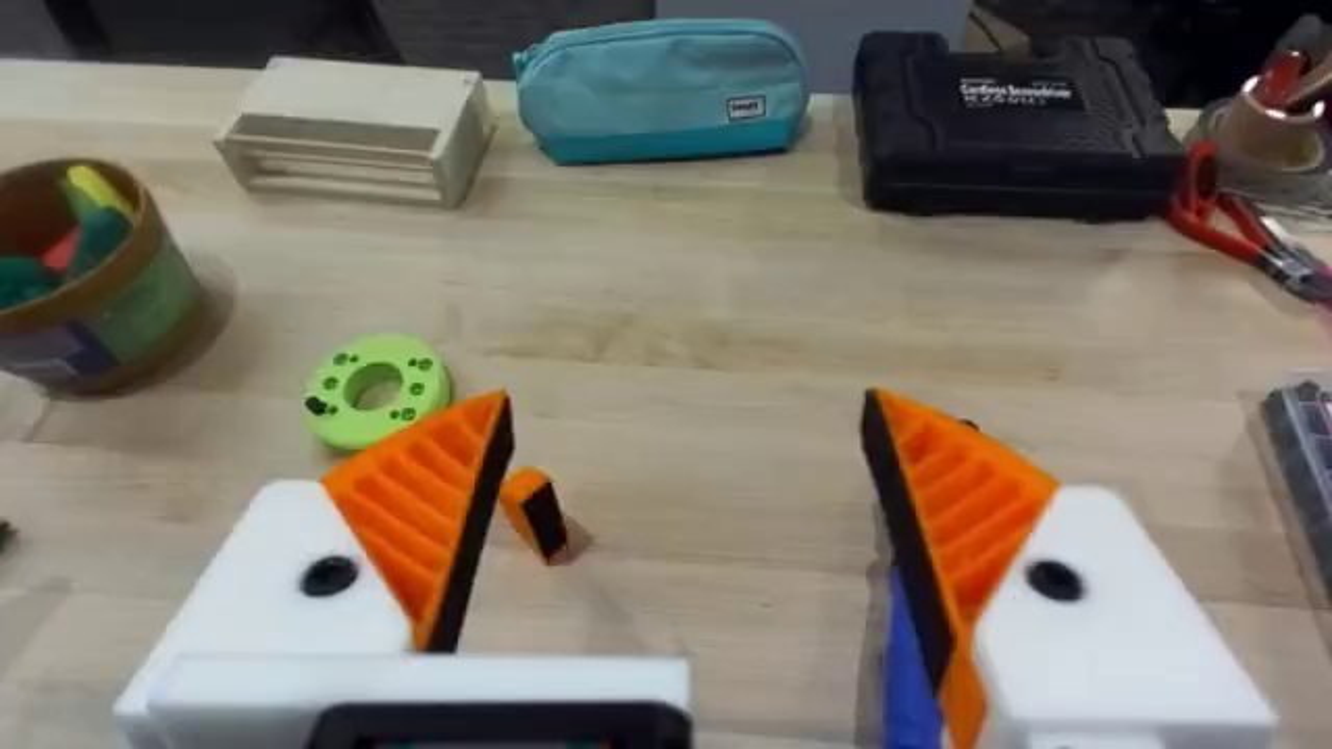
From the image, estimate how long the black case really is. Report lengths in cm. Tell me briefly.
It comes to about 22.8 cm.
Can you tell how far the teal pouch is from the camera? Report lengths in cm. Tell me briefly.
Around 60.3 cm.
Range to the black case? Report lengths in cm. Tell me briefly.
About 57.1 cm.
